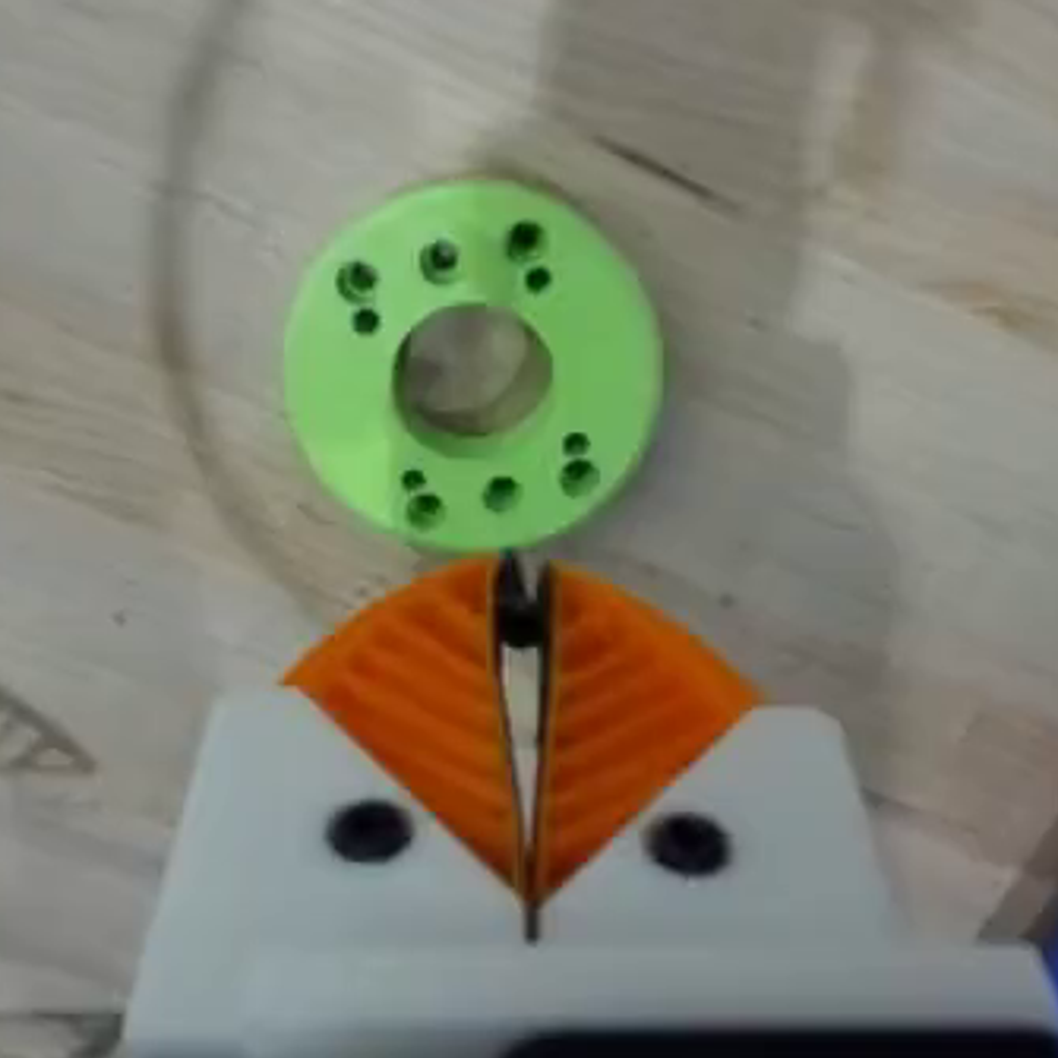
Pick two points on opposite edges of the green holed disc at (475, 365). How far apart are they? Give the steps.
Physical size ≈ 8.5 cm
Endpoints: (290, 375), (659, 357)
Size in the image = √((659 - 290)² + (375 - 357)²) = 369 px
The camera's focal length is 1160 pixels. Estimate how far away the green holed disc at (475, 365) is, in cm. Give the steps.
Distance = focal length × physical size / size in the image = 1160 × 8.5 / 369 = 26.7 cm
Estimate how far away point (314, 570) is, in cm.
30.9
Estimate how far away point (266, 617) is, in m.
0.315
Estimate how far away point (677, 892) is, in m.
0.130
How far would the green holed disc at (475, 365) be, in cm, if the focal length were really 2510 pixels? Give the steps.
Distance = focal length × physical size / size in the image = 2510 × 8.5 / 369 = 57.8 cm
